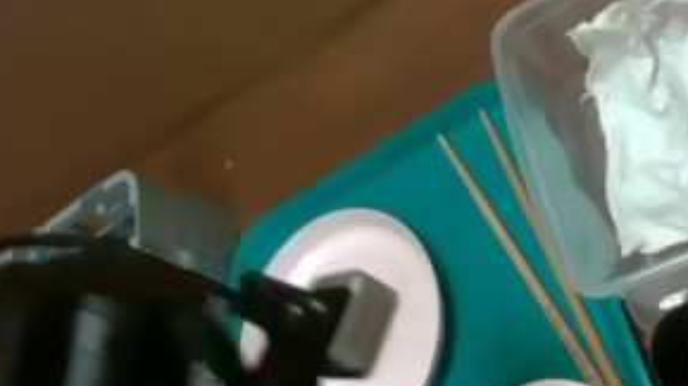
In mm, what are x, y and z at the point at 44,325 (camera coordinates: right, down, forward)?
(-86, 39, 242)

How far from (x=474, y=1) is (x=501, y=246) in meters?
0.213

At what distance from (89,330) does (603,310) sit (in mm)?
312

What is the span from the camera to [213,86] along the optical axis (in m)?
0.760

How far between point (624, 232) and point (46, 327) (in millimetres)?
325

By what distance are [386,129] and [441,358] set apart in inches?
7.88

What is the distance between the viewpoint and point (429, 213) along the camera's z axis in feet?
1.855

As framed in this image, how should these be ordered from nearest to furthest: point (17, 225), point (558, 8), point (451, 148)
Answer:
1. point (558, 8)
2. point (451, 148)
3. point (17, 225)

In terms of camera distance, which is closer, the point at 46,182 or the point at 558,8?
the point at 558,8

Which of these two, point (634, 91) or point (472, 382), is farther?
point (472, 382)

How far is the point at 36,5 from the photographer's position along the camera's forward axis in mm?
648

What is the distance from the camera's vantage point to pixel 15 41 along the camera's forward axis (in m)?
0.680

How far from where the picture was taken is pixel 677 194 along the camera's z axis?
0.426 m

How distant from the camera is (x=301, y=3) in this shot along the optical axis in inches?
26.78

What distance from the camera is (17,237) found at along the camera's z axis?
0.920m

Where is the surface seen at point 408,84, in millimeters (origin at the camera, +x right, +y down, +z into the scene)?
(55, -88, 630)

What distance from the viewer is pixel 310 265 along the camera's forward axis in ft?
2.011

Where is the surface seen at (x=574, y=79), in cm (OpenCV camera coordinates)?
(15.1, -7.4, 48.7)

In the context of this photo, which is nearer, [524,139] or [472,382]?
[524,139]

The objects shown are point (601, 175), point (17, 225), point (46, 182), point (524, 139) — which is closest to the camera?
point (524, 139)

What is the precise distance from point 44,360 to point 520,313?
32.1 cm

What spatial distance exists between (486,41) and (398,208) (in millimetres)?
146

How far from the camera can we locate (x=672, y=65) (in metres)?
0.448
